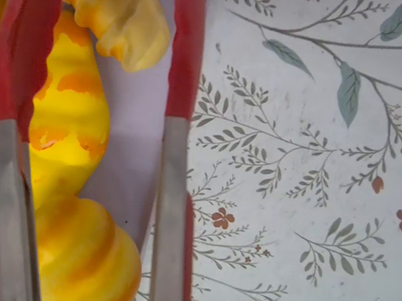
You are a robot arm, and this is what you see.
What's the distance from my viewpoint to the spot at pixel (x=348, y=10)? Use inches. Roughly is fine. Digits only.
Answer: 11
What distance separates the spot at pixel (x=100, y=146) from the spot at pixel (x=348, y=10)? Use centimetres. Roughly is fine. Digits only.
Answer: 19
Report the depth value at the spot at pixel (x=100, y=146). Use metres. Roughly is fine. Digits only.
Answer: 0.20
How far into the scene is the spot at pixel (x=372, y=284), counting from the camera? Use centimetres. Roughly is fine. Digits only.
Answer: 30
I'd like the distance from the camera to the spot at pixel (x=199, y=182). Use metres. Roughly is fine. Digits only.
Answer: 0.25
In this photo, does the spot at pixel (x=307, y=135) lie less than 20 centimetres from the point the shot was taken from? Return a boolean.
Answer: False
